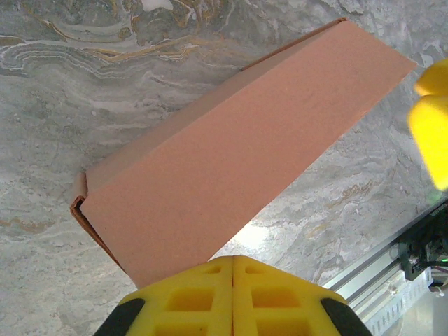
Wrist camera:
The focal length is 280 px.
depth check: the spot at column 45, row 125 beyond the spot at column 308, row 153?
yes
Which of the paper box @ column 238, row 161 and the spot at column 434, row 154 is the camera farther from?
spot at column 434, row 154
Depth reading at the spot at column 134, row 259 in inches? Round it. Just the number.
3
